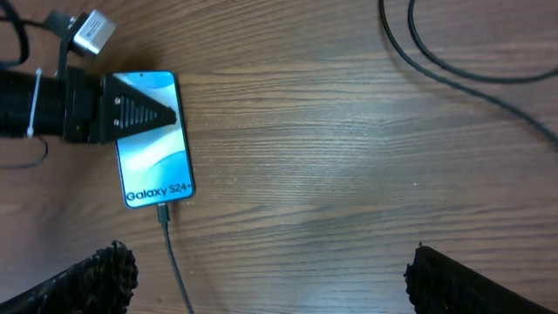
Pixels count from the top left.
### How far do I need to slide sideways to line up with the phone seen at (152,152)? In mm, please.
left: 146 millimetres

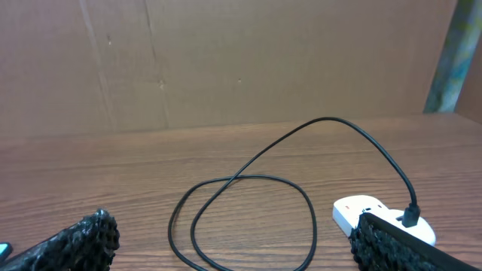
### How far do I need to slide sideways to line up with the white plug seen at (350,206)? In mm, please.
right: 147 millimetres

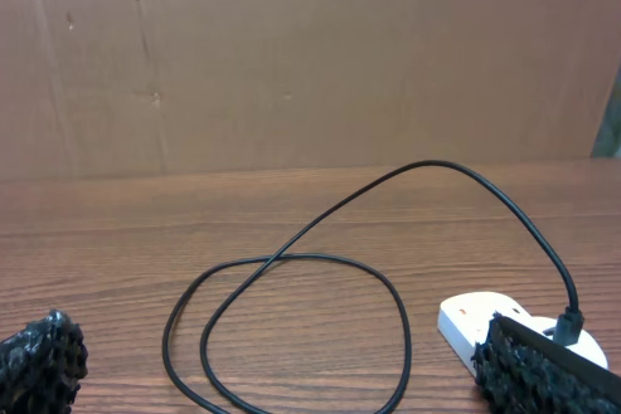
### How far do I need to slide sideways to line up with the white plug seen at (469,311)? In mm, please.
right: 143 millimetres

